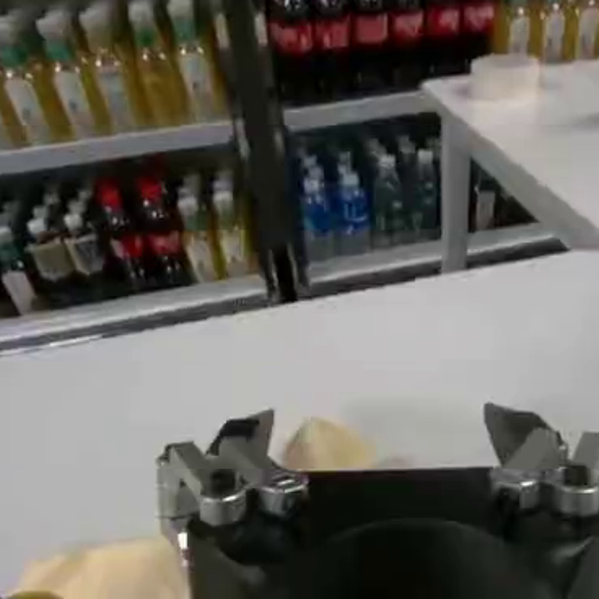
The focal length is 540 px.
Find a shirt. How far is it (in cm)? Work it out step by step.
Pixel: (323, 443)
Edge pixels: (287, 443), (368, 443)
Size in pixels = 368 - 287 = 81 px
True size ~ 3.9 cm
Depth = focal length * true size / size in pixels = 540 * 3.9 / 81 = 26.0 cm
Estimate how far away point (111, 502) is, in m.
0.248
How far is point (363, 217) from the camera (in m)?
1.141
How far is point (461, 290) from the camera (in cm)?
37.2
